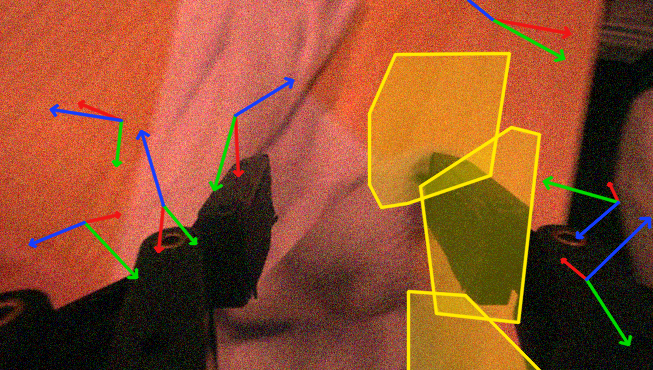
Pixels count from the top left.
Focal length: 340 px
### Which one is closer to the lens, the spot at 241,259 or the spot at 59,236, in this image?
spot at 241,259

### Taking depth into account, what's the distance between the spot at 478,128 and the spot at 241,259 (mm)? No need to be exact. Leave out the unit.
166

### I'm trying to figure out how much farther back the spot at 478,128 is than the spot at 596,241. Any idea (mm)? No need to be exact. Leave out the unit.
125

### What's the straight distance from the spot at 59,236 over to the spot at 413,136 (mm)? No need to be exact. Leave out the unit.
213

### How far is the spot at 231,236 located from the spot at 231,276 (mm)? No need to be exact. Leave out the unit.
10

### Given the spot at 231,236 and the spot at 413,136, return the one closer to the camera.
spot at 231,236

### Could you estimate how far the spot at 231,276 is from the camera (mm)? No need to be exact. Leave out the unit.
78

